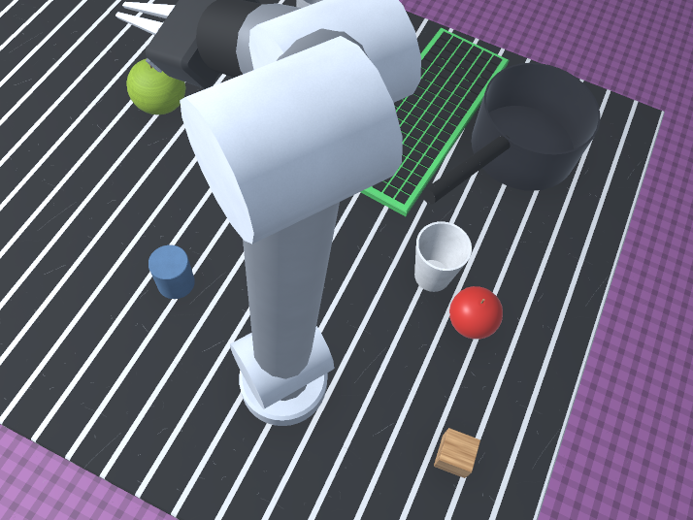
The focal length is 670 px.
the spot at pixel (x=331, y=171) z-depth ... 329 mm
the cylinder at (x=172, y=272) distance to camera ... 839 mm
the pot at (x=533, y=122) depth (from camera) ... 1058 mm
